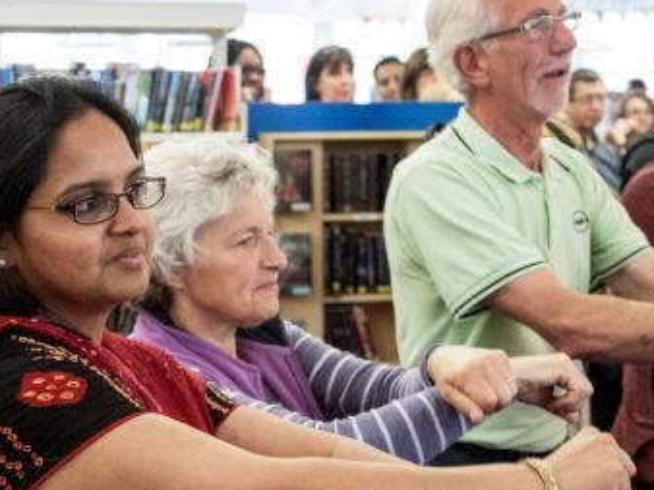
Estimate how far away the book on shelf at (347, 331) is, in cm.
645.3
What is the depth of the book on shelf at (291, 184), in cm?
632.4
